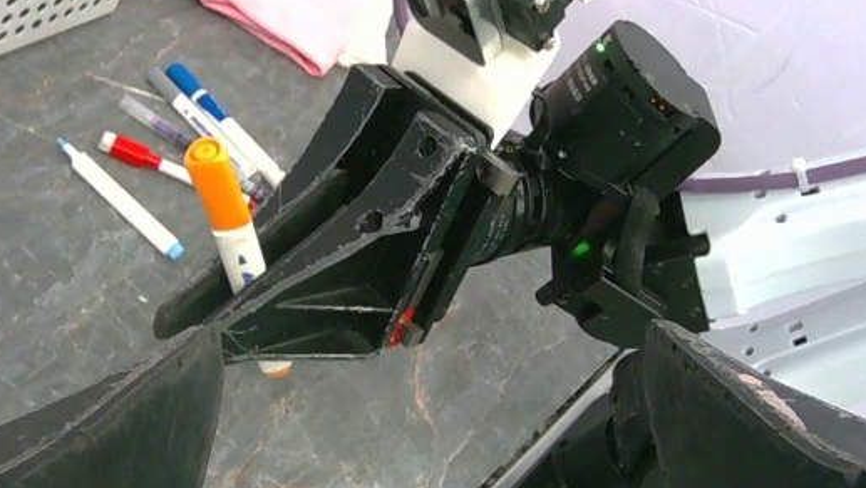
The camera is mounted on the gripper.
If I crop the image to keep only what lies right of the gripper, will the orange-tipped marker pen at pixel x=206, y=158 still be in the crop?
no
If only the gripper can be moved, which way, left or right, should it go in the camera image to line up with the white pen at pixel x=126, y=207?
left
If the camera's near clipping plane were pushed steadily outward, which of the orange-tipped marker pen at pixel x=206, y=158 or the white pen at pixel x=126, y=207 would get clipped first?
the orange-tipped marker pen
